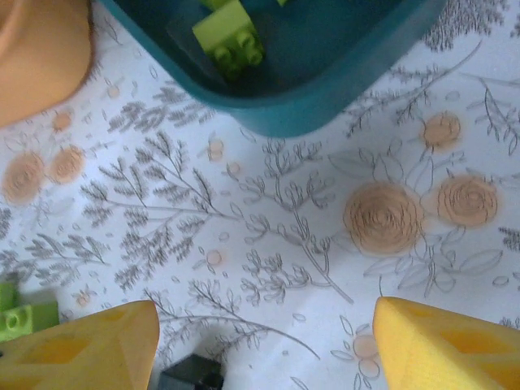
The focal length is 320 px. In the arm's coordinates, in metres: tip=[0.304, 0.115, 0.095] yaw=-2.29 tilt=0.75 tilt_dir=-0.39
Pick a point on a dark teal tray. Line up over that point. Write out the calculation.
Dark teal tray: pixel (329, 48)
Spot straight below the gripper: (308, 298)
Error right in the image: about 0.022 m
Error up in the image: about 0.145 m
Image right, in the arm's axes = (cos(yaw), sin(yaw)) = (cos(-2.29), sin(-2.29)) = (-0.659, -0.752)
Image up, in the arm's axes = (-sin(yaw), cos(yaw)) = (0.752, -0.659)
Move = error right * image right + error up * image up = 0.022 * (-0.659, -0.752) + 0.145 * (0.752, -0.659) = (0.095, -0.112) m
Goal = tip + move = (0.304, 0.115) + (0.095, -0.112) = (0.399, 0.003) m
Distance to move = sqrt(0.095^2 + (-0.112)^2) = 0.147 m
Lined up to begin with (within 0.02 m)? 0.147 >= 0.02, so no
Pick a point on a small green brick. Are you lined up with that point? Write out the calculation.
Small green brick: pixel (226, 36)
Spot straight below the gripper: (308, 298)
Error right in the image: about -0.032 m
Error up in the image: about 0.141 m
Image right, in the arm's axes = (cos(yaw), sin(yaw)) = (cos(-2.29), sin(-2.29)) = (-0.659, -0.752)
Image up, in the arm's axes = (-sin(yaw), cos(yaw)) = (0.752, -0.659)
Move = error right * image right + error up * image up = -0.032 * (-0.659, -0.752) + 0.141 * (0.752, -0.659) = (0.127, -0.069) m
Goal = tip + move = (0.304, 0.115) + (0.127, -0.069) = (0.431, 0.046) m
Distance to move = sqrt(0.127^2 + (-0.069)^2) = 0.145 m
Lined up (within 0.02 m)? 0.145 >= 0.02, so no
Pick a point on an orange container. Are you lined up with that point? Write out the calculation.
Orange container: pixel (45, 50)
Spot straight below the gripper: (308, 298)
Error right in the image: about -0.153 m
Error up in the image: about 0.155 m
Image right, in the arm's axes = (cos(yaw), sin(yaw)) = (cos(-2.29), sin(-2.29)) = (-0.659, -0.752)
Image up, in the arm's axes = (-sin(yaw), cos(yaw)) = (0.752, -0.659)
Move = error right * image right + error up * image up = -0.153 * (-0.659, -0.752) + 0.155 * (0.752, -0.659) = (0.217, 0.013) m
Goal = tip + move = (0.304, 0.115) + (0.217, 0.013) = (0.521, 0.128) m
Distance to move = sqrt(0.217^2 + 0.013^2) = 0.217 m
Lined up (within 0.02 m)? 0.217 >= 0.02, so no
